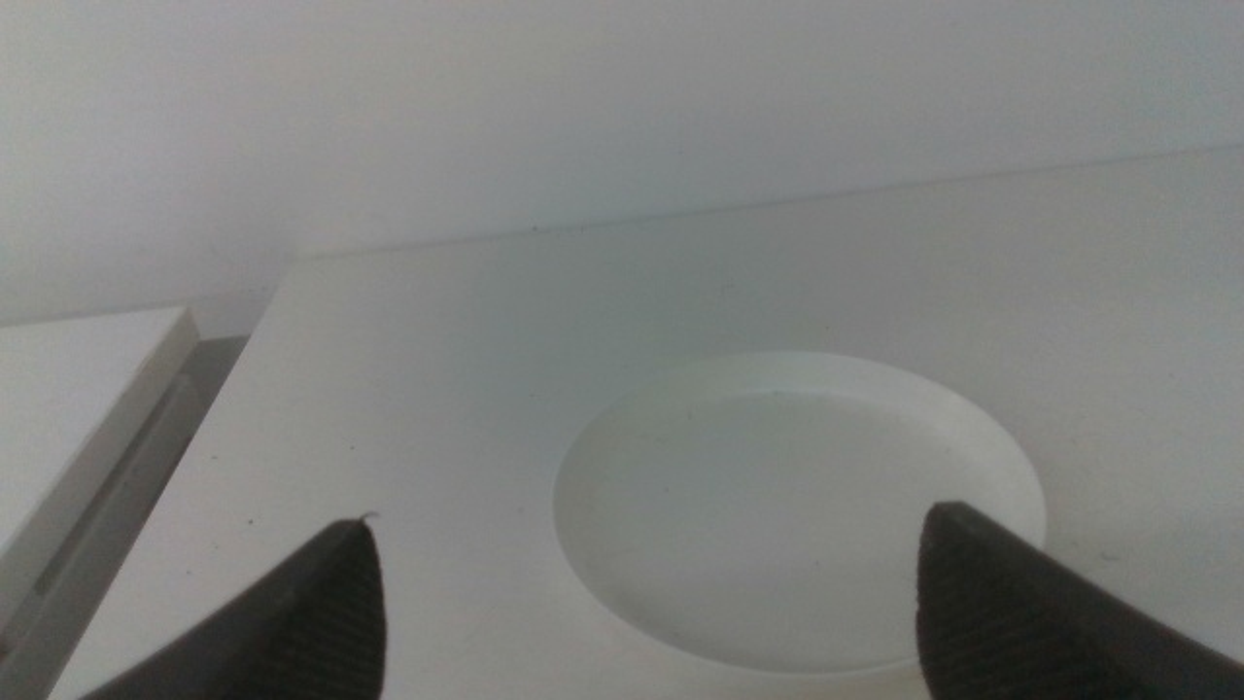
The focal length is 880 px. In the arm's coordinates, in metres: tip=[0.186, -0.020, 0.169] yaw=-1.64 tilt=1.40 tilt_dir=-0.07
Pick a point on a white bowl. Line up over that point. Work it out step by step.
White bowl: at (797, 510)
Going straight down, the gripper lands: below the picture
Offset right in the picture ≈ 0.055 m
Offset up in the picture ≈ 0.175 m
Picture right, in the arm's axes = (cos(yaw), sin(yaw)) = (cos(-1.64), sin(-1.64)) = (-0.069, -0.998)
Picture up, in the arm's axes = (-sin(yaw), cos(yaw)) = (0.998, -0.069)
Move = offset right × picture right + offset up × picture up = 0.055 × (-0.069, -0.998) + 0.175 × (0.998, -0.069) = (0.171, -0.067) m
Target = tip + move = (0.186, -0.020) + (0.171, -0.067) = (0.357, -0.087) m
Distance to move = √(0.171² + (-0.067)²) = 0.184 m
Lined up already (within 0.02 m)? 0.184 ≥ 0.02, so no
